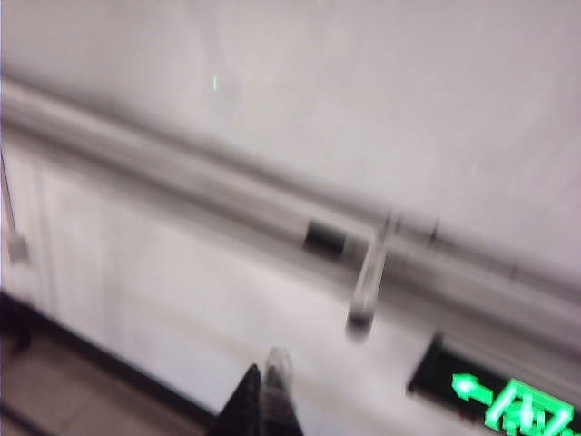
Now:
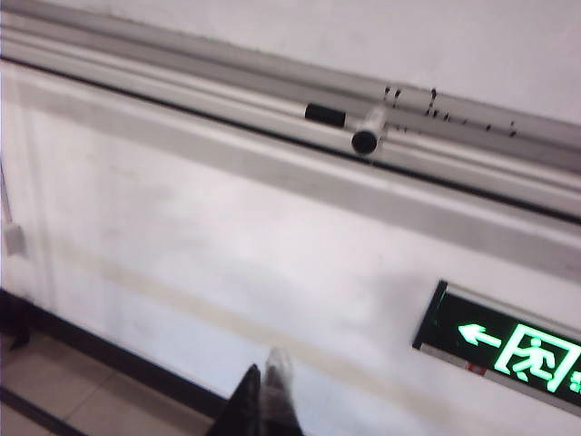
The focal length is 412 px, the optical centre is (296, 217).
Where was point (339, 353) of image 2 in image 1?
[333, 389]
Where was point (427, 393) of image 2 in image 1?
[418, 434]
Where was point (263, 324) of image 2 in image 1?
[260, 354]
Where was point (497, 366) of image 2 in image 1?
[487, 423]
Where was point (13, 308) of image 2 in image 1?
[15, 312]
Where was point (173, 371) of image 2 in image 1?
[171, 385]
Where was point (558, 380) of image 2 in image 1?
out of view
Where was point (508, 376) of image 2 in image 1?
[498, 432]
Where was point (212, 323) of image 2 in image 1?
[210, 348]
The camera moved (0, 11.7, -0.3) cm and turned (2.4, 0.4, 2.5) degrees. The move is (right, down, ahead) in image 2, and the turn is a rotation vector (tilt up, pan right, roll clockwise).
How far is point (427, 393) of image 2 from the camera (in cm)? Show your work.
Match in image 1: (418, 434)
Lens distortion: small
Corrected for the turn = (418, 434) rotated by (-2.4, -0.4, -2.5) degrees = (428, 450)
Shift in y = 450 - 393 = 57 px
Pixels from centre = 450 - 217 = 233 px
Depth = (focal length * move down - pixels from centre * move ahead) / shift = (412 * 11.7 - 233 * (-0.3)) / 57 = (4820.4 - (-69.9)) / 57 = 4890.3 / 57 = 85.8 cm
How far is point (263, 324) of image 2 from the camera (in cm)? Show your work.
Match in image 1: (260, 354)
Lens distortion: small
Corrected for the turn = (260, 354) rotated by (-2.4, -0.4, -2.5) degrees = (263, 375)
Shift in y = 375 - 324 = 51 px
Pixels from centre = 375 - 217 = 158 px
Depth = (focal length * move down - pixels from centre * move ahead) / shift = (412 * 11.7 - 158 * (-0.3)) / 51 = (4820.4 - (-47.4)) / 51 = 4867.8 / 51 = 95.4 cm
